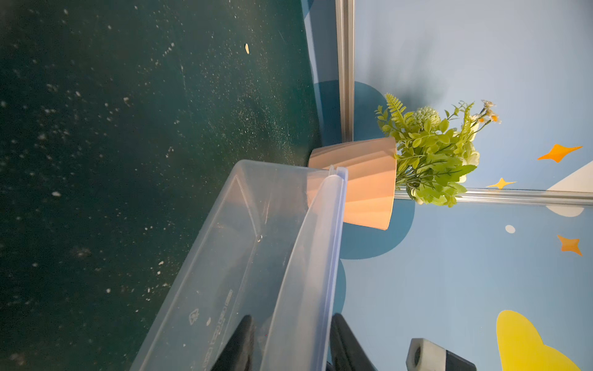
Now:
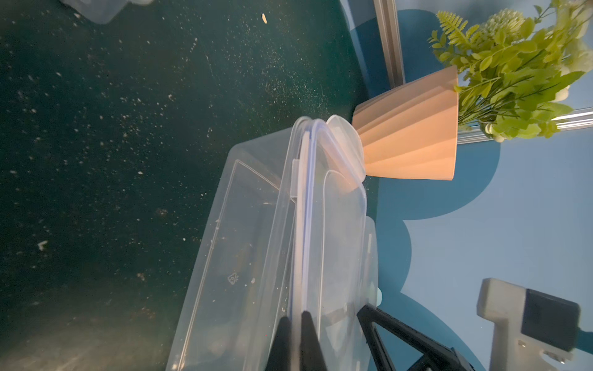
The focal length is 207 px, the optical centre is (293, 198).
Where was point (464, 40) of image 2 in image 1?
[402, 120]
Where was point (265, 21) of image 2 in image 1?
[247, 52]
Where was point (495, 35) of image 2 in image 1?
[422, 123]
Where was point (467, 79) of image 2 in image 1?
[400, 149]
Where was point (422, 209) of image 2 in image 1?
[356, 251]
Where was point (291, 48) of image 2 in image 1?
[267, 83]
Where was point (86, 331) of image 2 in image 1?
out of view
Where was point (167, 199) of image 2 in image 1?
[90, 234]
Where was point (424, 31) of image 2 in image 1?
[372, 102]
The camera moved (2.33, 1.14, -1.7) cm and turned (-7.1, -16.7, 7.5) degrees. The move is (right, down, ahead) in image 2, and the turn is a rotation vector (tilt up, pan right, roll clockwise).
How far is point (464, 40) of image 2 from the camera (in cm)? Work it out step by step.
Match in image 1: (402, 120)
Lens distortion: small, but non-square pixels can throw off triangulation
Depth: about 31.0 cm
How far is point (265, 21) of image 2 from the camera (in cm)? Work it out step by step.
Match in image 1: (247, 52)
Lens distortion: small, but non-square pixels can throw off triangulation
Depth: about 21.2 cm
